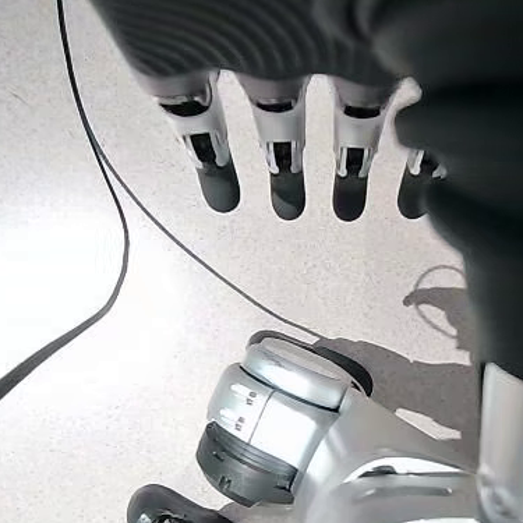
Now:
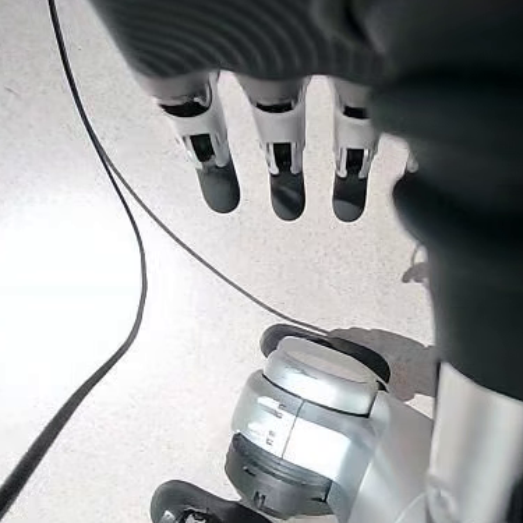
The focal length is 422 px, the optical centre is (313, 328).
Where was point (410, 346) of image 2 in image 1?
[394, 360]
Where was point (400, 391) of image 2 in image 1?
[384, 404]
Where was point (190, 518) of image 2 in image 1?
[166, 522]
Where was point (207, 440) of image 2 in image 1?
[187, 445]
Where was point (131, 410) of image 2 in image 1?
[114, 411]
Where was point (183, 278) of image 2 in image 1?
[173, 282]
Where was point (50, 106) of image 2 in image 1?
[54, 113]
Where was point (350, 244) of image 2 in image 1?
[339, 257]
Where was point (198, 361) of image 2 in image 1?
[184, 365]
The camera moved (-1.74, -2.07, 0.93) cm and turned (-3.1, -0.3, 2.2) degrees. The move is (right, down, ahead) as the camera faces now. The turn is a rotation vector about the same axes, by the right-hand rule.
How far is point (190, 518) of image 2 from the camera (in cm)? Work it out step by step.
Match in image 1: (166, 522)
Lens distortion: small
Corrected for the turn = (166, 522) rotated by (3.1, 0.3, -2.2) degrees = (179, 500)
Parallax in y = 500 - 518 = -18 px
Pixels from centre = 500 - 328 = 172 px
Depth = (focal length × move down - pixels from centre × move ahead) / parallax = (422 × (-2.07) - 172 × 0.93) / (-18) = (-873.54 - 159.96) / (-18) = -1033.5 / (-18) = 57.4 cm
